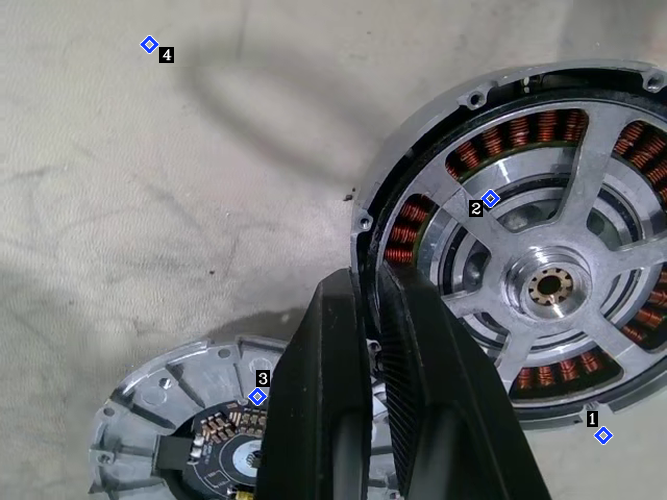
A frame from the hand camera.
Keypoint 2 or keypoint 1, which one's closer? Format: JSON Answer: {"answer": "keypoint 2"}
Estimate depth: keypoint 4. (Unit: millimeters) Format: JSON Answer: {"answer_mm": 102}
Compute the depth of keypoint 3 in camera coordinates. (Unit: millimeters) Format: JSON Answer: {"answer_mm": 120}
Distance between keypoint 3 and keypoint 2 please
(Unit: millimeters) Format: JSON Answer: {"answer_mm": 84}
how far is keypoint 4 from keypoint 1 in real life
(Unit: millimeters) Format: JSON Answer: {"answer_mm": 207}
